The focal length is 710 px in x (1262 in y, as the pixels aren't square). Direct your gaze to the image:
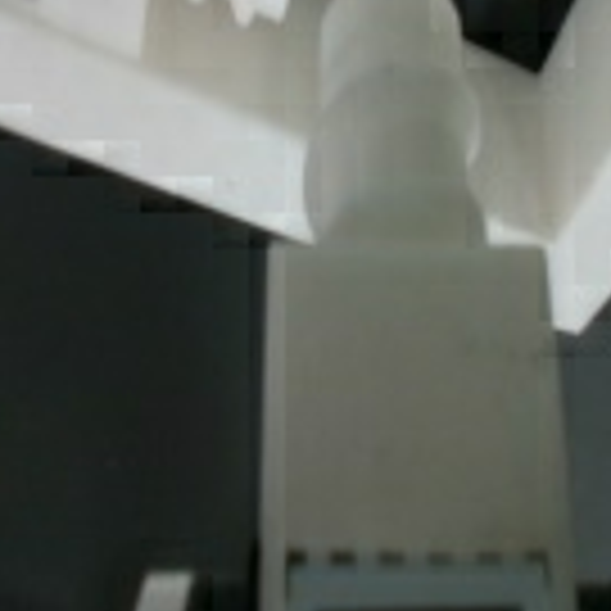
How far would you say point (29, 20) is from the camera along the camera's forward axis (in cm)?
13.7

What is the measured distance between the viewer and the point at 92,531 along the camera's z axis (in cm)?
33.4

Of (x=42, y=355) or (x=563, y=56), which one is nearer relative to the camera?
(x=563, y=56)

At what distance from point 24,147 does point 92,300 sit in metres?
0.044

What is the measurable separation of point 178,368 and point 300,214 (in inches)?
4.33

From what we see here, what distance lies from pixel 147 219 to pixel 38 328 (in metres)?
0.057

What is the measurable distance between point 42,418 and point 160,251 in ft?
0.283

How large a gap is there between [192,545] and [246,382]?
0.095 m

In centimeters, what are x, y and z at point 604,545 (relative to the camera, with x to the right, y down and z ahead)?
(13.4, 6.1, 31.5)

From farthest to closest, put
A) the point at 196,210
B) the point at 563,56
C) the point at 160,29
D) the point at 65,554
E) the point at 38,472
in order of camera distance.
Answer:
the point at 65,554 > the point at 38,472 > the point at 196,210 > the point at 563,56 > the point at 160,29

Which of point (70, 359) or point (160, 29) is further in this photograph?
point (70, 359)

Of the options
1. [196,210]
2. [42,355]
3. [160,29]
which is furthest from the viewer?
[42,355]

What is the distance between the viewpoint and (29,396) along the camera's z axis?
0.272 m

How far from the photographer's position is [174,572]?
0.354 metres

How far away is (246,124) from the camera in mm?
146

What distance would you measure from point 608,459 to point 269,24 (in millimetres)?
190

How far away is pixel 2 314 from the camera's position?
9.63 inches

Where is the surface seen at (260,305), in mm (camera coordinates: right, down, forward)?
(-15, 0, 234)

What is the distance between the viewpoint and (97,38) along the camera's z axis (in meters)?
0.138

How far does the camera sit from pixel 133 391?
26.7 cm

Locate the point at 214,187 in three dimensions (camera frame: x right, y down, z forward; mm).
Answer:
(-20, -14, 156)

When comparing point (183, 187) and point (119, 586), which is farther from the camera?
point (119, 586)

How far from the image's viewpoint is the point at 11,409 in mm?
278
